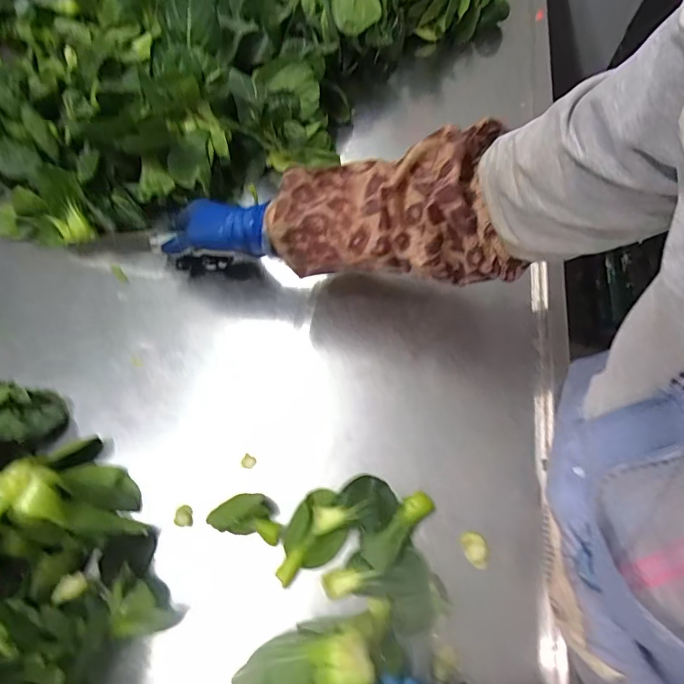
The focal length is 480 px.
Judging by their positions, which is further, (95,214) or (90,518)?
(95,214)

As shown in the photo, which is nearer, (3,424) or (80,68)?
(3,424)

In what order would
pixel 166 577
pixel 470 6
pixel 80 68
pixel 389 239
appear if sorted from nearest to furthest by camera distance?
pixel 389 239 → pixel 166 577 → pixel 80 68 → pixel 470 6

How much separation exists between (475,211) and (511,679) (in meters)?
0.373

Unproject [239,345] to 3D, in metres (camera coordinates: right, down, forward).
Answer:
(-0.110, 0.004, 0.517)

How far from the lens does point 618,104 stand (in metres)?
0.253

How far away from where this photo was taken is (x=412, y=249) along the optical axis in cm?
39.8

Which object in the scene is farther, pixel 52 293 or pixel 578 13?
pixel 578 13

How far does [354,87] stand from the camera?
654 millimetres

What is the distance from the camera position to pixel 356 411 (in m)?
0.484

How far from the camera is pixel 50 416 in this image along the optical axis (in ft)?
1.536

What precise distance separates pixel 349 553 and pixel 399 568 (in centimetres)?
4.4

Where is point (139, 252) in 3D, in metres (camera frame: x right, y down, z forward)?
(-0.228, -0.100, 0.542)

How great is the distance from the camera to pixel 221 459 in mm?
462

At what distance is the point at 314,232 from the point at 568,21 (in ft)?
4.063

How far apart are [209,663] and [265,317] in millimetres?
325

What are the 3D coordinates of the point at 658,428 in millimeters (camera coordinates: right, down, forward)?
(146, 40, 222)

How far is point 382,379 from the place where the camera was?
49.8cm

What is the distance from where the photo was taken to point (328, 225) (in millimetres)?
410

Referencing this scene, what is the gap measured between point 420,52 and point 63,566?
759mm

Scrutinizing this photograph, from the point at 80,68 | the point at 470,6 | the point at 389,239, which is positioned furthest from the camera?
the point at 470,6

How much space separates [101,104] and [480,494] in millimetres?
562

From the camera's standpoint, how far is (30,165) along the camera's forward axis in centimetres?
50.8
